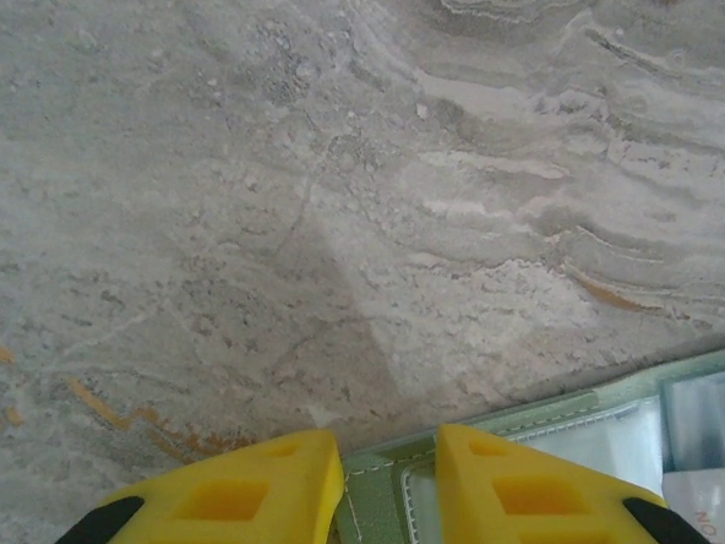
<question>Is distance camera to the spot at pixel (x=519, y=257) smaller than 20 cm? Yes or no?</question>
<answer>Yes.</answer>
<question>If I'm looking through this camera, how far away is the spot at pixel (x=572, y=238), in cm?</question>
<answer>10.5 cm.</answer>
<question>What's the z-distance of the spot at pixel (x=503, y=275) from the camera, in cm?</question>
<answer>10.1 cm.</answer>
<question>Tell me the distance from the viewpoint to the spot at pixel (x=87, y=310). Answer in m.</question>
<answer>0.085 m.</answer>
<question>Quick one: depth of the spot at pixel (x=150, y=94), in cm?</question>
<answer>8.8 cm.</answer>
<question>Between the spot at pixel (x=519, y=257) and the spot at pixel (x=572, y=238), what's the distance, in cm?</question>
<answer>1.4 cm.</answer>
